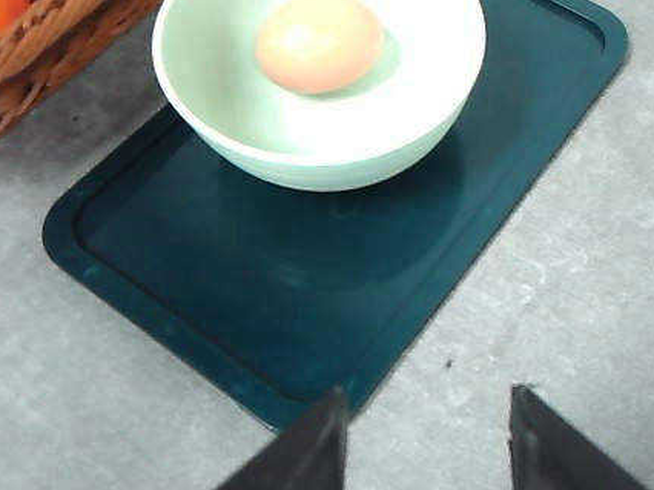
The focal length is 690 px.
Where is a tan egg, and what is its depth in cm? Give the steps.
Pixel: (320, 45)
Endpoints: (255, 44), (384, 44)
Span in the image = 384 - 255 = 129 px
True span ≈ 5.9 cm
Depth = focal length × true span / span in the image = 690 × 5.9 / 129 = 31.6 cm
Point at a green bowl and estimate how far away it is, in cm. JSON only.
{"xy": [415, 48], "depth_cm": 32.4}
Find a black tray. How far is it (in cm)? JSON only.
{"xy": [309, 277], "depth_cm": 29.8}
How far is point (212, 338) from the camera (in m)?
0.28
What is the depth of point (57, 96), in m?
0.34
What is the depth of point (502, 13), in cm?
37.2
